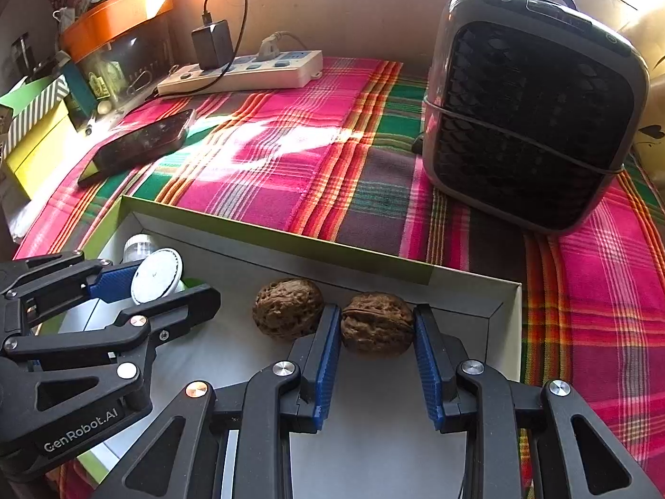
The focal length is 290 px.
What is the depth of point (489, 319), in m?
0.130
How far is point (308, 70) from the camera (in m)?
0.296
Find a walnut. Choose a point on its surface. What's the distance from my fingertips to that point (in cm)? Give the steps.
Where the fingertips would meet: at (376, 319), depth ~ 12.9 cm
Walnut: at (377, 322), depth ~ 10.7 cm
Forward = object depth - fingertip depth = 10.7 - 12.9 = -2.2 cm
Right of the fingertips ~ 0.0 cm
Down from the fingertips ~ -0.5 cm
Total distance = sqrt(forward**2 + right**2 + down**2) = sqrt((-2.2)**2 + 0.0**2 + (-0.5)**2) = 2.3 cm
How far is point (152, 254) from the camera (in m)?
0.117
